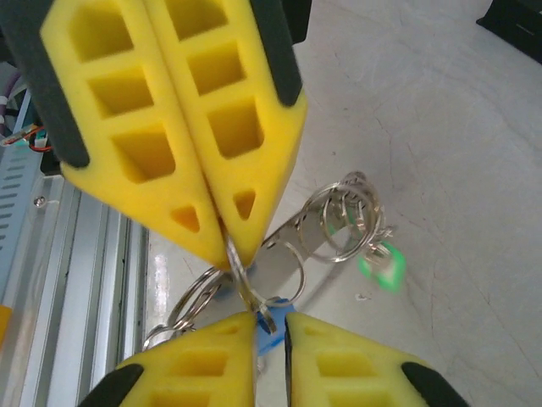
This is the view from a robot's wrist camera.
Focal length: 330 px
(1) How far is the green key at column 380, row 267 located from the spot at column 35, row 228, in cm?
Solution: I'd say 29.8 centimeters.
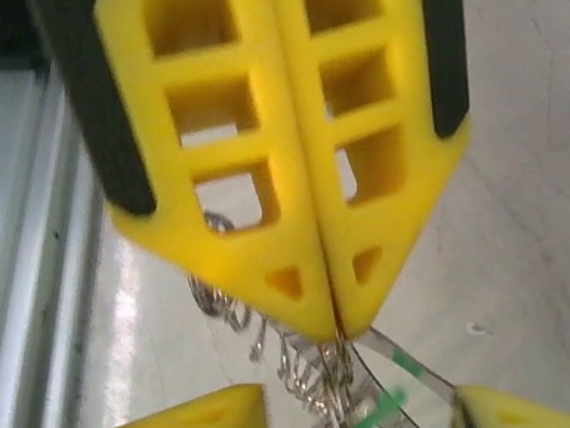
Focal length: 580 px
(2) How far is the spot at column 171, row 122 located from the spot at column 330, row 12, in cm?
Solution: I'd say 2.9 centimeters.
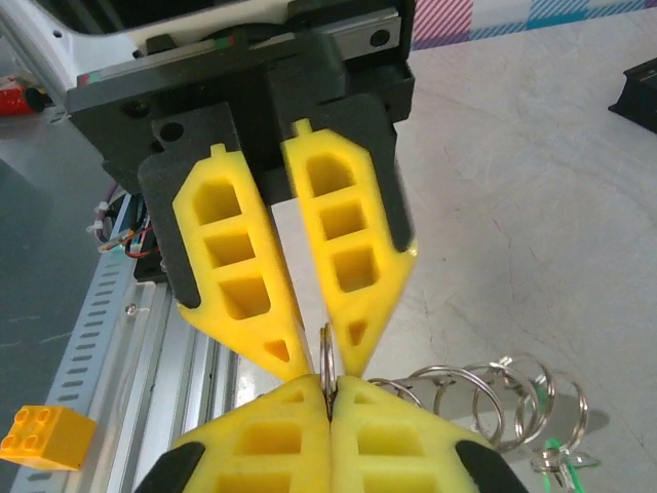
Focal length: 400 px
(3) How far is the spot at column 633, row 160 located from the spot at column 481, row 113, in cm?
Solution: I'd say 15.7 centimeters.
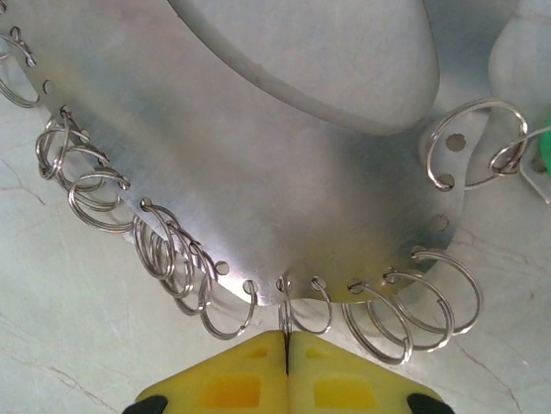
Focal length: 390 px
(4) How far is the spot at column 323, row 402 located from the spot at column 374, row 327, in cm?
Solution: I'd say 4.2 centimeters.
